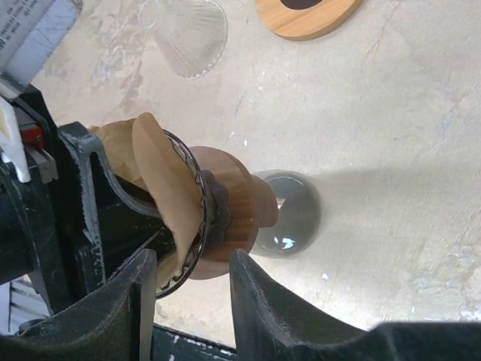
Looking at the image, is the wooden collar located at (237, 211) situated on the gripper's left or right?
right
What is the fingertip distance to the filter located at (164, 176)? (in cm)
6.4 cm
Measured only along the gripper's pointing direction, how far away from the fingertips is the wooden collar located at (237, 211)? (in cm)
8.4 cm
